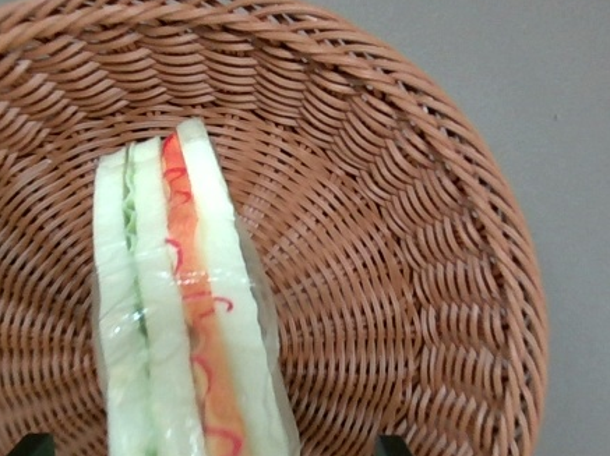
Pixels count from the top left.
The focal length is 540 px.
Input: Compared with the jaws, is the reddish-brown wicker basket @ (409, 222) on the left or the right?
Output: That's right.
Input: Measure the gap from the fingertips to the sandwich @ (187, 363).
Output: 1.0 inches, roughly.
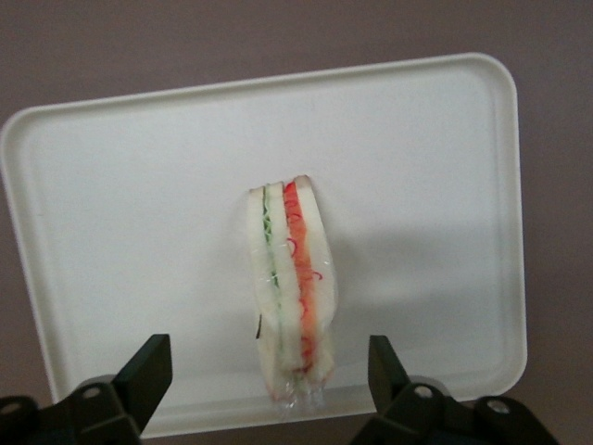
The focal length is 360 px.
Input: Compared with the jaws, is the cream rectangular tray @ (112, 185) on the left or the right?
Output: That's left.
Input: Measure the gap from the fingertips to the triangular white-bread sandwich.
Output: 2.2 inches, roughly.
